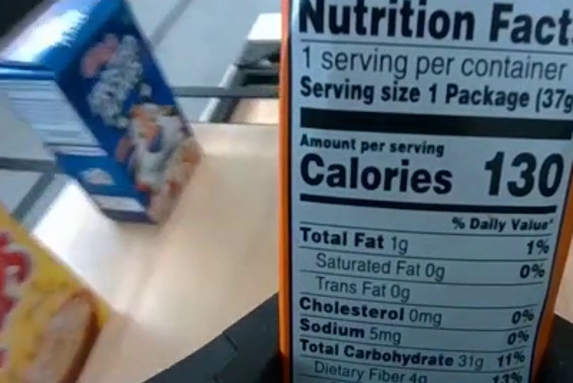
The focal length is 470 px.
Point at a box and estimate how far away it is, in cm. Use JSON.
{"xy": [76, 76], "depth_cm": 23.1}
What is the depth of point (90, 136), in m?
0.25
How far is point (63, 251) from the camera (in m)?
0.31
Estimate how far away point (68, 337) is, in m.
0.24
